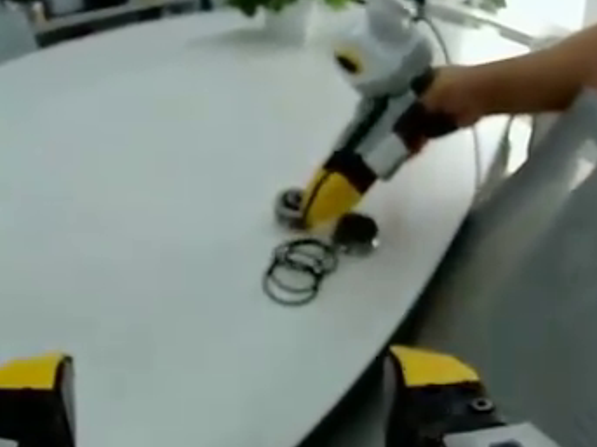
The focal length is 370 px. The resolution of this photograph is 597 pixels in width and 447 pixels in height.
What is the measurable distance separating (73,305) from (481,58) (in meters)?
1.272

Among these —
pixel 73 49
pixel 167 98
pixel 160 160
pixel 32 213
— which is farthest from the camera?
pixel 73 49

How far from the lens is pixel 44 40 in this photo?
1.818 metres

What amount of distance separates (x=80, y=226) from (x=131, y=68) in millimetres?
517

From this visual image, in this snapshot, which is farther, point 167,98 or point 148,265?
point 167,98

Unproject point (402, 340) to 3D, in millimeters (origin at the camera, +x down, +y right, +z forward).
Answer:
(92, 85, 277)

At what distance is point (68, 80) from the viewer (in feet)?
2.037

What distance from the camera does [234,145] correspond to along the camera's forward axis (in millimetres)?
448

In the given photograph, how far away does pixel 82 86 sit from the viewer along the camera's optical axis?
0.593m

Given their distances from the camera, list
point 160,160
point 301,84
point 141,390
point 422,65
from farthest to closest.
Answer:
1. point 301,84
2. point 160,160
3. point 422,65
4. point 141,390

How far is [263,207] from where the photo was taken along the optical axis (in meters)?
0.359

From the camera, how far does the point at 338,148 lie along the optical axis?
12.76 inches

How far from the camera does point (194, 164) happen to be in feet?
1.329

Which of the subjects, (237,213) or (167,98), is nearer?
(237,213)

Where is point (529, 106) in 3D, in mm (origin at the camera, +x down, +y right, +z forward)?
(-101, 231, 295)

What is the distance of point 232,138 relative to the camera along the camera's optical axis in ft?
1.510

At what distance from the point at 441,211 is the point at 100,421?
363 millimetres

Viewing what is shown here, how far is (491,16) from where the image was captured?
3282 millimetres

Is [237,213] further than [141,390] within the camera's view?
Yes

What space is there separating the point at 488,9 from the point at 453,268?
429.3cm

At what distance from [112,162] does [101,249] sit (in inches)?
5.97

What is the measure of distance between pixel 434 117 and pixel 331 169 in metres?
0.104

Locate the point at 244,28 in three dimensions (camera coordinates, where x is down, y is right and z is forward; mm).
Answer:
(-594, -146, 1013)
